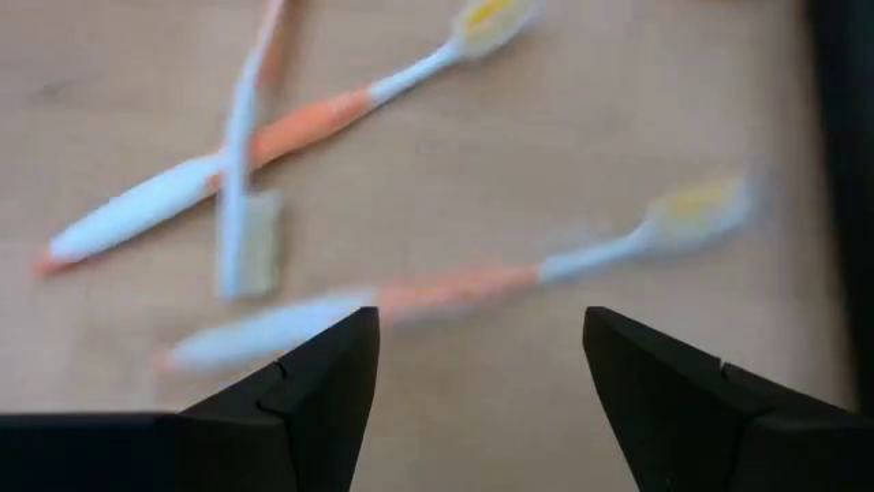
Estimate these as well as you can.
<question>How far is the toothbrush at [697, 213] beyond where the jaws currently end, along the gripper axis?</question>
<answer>3.7 centimetres</answer>
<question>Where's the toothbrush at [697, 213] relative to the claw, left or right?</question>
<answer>Right</answer>
